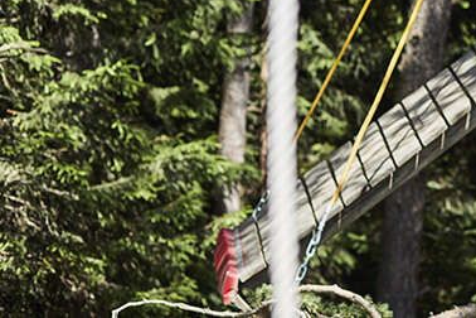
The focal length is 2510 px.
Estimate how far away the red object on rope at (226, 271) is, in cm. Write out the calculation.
Opposite edges: (223, 228), (229, 304)
Physical span: about 38.1 cm
Span in the image = sqrt((229 - 223)^2 + (304 - 228)^2) = 76 px
Distance from the camera = focal length * physical span / span in the image = 2510 * 38.1 / 76 = 1258.3 cm
